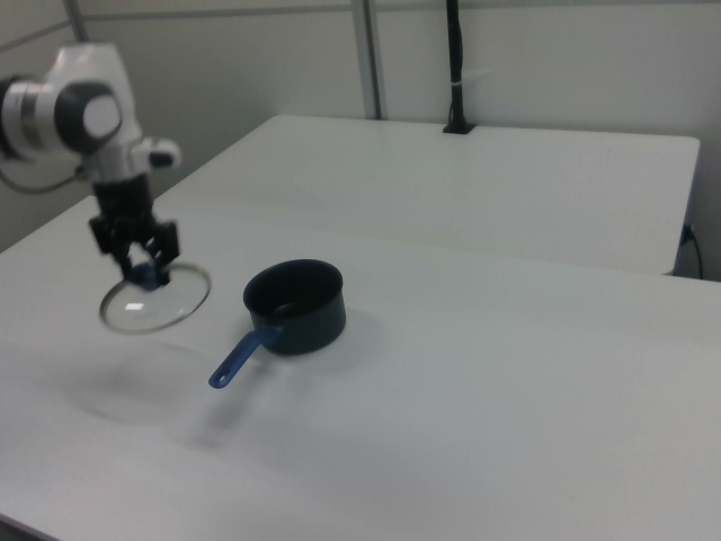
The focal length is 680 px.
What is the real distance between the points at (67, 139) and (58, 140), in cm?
1.0
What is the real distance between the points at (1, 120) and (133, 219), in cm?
22.5
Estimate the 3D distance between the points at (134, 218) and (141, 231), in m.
0.022
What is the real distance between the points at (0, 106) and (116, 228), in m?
0.237
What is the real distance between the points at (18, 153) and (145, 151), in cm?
16.1
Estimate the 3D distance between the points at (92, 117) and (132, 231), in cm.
20.3
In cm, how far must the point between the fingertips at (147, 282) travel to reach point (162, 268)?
5.5
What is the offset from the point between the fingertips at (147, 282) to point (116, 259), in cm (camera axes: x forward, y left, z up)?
-1.4, 4.1, 3.4
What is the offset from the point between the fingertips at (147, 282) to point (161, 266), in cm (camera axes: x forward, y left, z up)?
-3.9, -3.4, 2.4
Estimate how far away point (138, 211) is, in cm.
96.4
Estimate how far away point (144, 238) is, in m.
0.992
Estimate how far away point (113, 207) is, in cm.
95.1
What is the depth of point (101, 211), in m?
0.964
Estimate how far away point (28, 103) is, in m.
0.800
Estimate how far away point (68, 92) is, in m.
0.804
